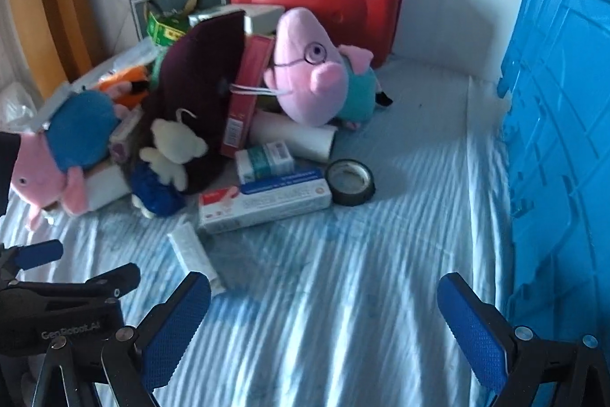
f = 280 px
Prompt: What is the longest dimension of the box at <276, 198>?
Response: About 5.2 inches.

